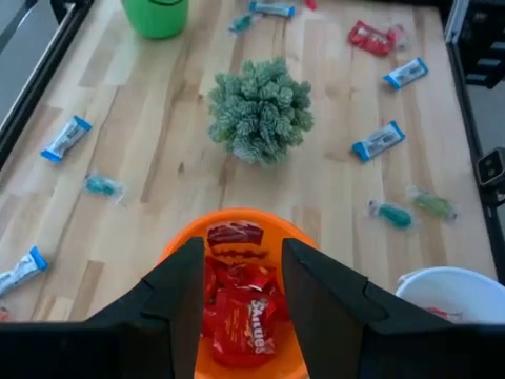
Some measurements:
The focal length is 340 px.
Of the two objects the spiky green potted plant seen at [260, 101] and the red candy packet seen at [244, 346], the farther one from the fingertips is the spiky green potted plant.
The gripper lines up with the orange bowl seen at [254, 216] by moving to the right.
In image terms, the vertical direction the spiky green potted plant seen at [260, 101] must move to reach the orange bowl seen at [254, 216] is down.
